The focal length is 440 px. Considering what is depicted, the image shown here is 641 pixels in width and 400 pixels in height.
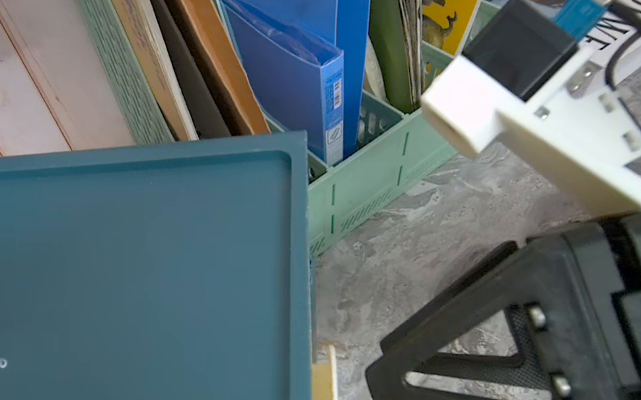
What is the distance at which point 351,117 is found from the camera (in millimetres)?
397

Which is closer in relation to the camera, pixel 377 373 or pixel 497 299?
pixel 497 299

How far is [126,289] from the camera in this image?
13.8 cm

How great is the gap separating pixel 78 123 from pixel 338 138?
0.960ft

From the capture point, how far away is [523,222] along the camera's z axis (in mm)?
439

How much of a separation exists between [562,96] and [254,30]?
0.230 meters

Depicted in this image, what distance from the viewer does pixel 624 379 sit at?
14.3 cm

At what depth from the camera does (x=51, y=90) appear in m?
0.425

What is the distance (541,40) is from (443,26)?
12.81 inches

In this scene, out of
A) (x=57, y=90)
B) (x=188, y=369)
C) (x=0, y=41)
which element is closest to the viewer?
(x=188, y=369)

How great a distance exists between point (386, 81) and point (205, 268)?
36.5 centimetres

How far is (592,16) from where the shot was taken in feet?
0.643

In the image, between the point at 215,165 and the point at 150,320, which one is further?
the point at 215,165

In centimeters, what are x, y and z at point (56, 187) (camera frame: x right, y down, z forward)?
(-10.6, -0.5, 16.5)

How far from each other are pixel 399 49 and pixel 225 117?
0.636 feet

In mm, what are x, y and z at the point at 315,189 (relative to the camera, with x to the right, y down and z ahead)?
(-7, -6, 349)

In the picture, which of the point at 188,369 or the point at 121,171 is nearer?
the point at 188,369

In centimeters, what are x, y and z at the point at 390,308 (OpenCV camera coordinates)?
(5.6, 8.7, 38.1)

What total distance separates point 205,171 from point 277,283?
0.178 ft

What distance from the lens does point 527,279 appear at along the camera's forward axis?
0.501ft

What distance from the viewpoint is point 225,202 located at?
15.9 centimetres

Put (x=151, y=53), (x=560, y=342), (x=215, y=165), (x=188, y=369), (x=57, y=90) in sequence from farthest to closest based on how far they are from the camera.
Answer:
(x=57, y=90), (x=151, y=53), (x=215, y=165), (x=560, y=342), (x=188, y=369)

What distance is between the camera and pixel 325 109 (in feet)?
1.101
